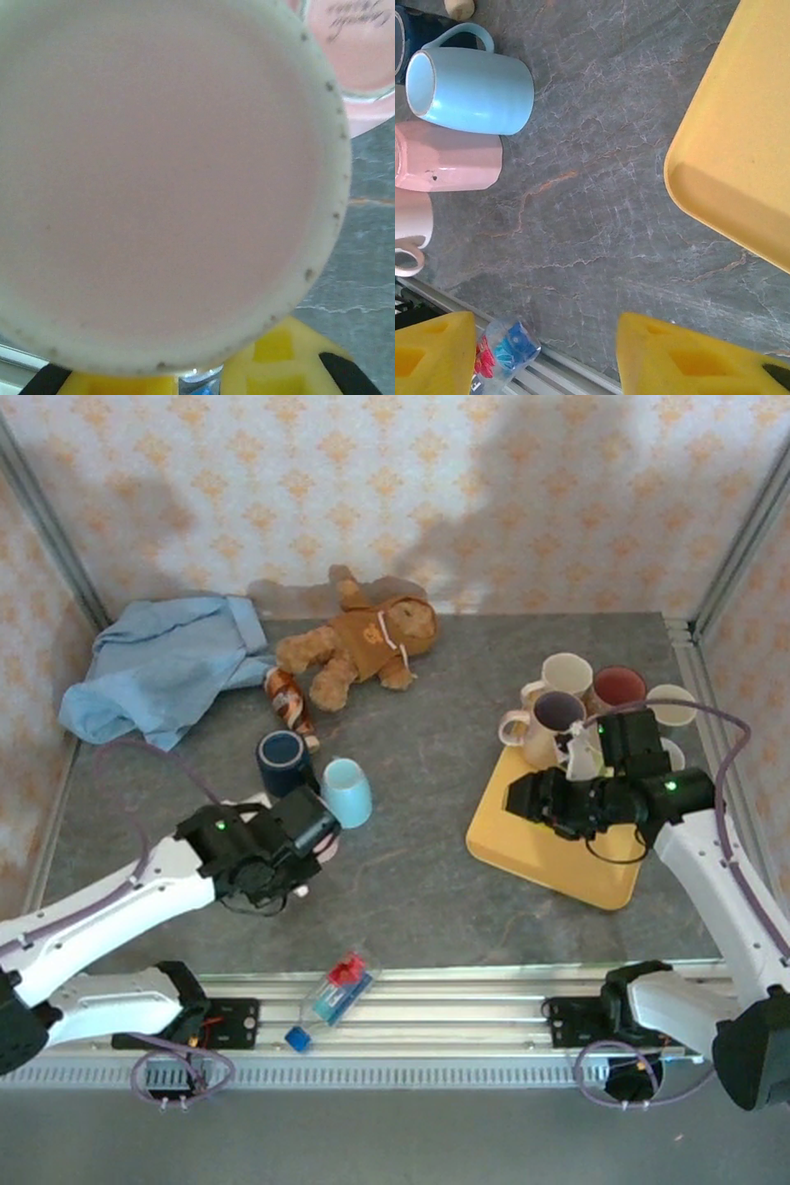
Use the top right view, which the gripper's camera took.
To aim the arm at the yellow tray seen at <747, 153>, jog it 0.129 metres right and 0.007 metres up.
The distance from the fingertips to the pink cup seen at <444, 158> is 0.276 metres.
Centering the claw on the blue cup seen at <470, 91> means moving it 0.068 metres left and 0.031 metres up.
